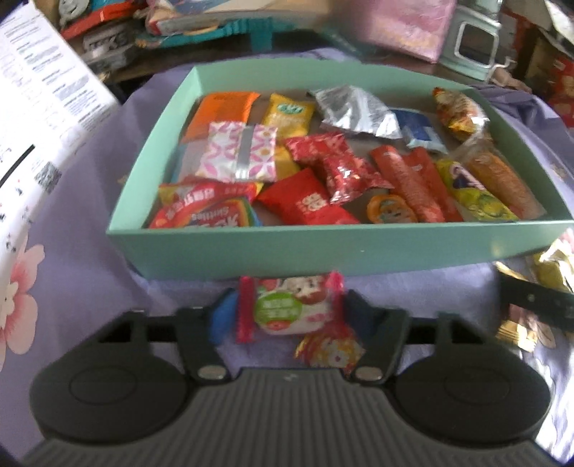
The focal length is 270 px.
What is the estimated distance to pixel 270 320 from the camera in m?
0.14

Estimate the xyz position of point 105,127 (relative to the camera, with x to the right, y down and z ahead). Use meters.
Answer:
(-0.256, -0.143, 0.286)

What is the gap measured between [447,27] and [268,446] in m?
0.69

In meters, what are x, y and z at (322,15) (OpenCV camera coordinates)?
(0.058, -0.377, 0.353)

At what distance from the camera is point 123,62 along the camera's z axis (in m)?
0.40

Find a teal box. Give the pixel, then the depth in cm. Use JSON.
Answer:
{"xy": [287, 247], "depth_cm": 14.0}

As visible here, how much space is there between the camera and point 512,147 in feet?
0.74

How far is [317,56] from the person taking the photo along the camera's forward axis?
370mm

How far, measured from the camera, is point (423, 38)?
40.3 cm

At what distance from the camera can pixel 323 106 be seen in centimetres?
26.6

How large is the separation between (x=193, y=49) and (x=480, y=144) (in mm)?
534

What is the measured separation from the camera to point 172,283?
167 millimetres

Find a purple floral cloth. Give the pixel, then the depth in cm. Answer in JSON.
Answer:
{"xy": [79, 259], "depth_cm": 17.3}

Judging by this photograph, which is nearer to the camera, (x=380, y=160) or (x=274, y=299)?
(x=274, y=299)

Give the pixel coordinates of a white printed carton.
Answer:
[43, 107]

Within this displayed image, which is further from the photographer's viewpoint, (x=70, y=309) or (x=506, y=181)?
(x=506, y=181)

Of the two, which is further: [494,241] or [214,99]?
[214,99]

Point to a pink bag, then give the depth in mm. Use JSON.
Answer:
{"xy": [405, 25], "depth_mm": 373}

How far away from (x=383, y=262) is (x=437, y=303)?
0.181 feet

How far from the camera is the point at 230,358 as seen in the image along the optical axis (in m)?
0.14

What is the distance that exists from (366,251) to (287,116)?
173 mm
